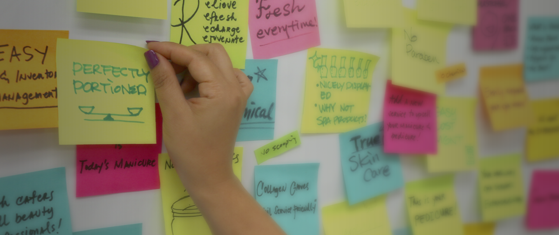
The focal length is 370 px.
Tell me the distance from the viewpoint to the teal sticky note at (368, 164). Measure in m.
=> Roughly 0.389 m.
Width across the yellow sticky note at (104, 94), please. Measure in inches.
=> Just about 3.1 in.
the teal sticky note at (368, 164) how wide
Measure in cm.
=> Something like 7.3 cm.
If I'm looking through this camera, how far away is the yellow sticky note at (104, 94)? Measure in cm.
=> Roughly 27.9 cm from the viewpoint.
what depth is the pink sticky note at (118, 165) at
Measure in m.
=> Approximately 0.304 m.
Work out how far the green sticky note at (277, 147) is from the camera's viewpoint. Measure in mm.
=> The green sticky note at (277, 147) sits about 350 mm away.
